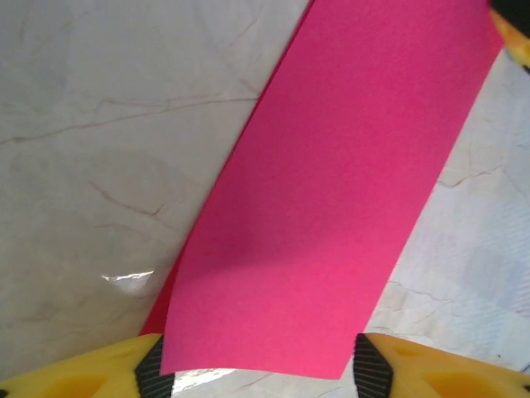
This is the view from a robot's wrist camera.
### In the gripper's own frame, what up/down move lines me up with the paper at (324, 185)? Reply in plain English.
The up/down offset of the paper at (324, 185) from the tool axis, in gripper coordinates, is 3.1 centimetres up.

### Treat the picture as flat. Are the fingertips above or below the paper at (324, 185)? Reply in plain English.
In the picture, the fingertips are below the paper at (324, 185).

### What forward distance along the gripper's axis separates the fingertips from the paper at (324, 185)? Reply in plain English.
The gripper's remaining advance to be level with the paper at (324, 185) is 4.0 centimetres.

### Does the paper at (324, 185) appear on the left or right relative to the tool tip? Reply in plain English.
Measured against the claw, the paper at (324, 185) lies right.

